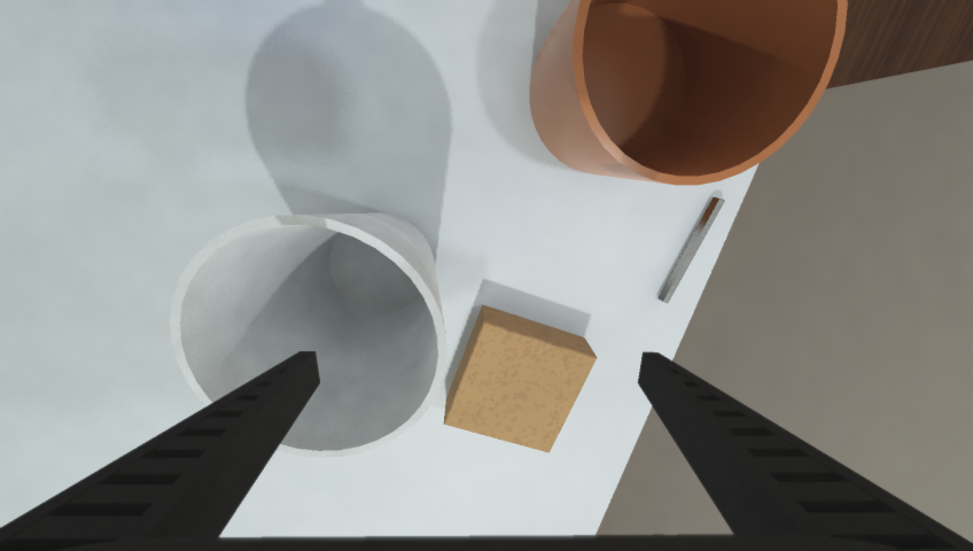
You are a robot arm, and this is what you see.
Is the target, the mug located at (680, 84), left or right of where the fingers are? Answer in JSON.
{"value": "right"}
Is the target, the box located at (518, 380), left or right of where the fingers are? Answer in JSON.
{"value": "right"}
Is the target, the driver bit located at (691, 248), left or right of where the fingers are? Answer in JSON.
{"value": "right"}
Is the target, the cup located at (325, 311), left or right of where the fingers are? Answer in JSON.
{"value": "left"}
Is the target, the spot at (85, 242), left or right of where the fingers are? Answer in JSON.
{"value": "left"}
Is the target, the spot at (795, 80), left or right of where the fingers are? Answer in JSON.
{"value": "right"}
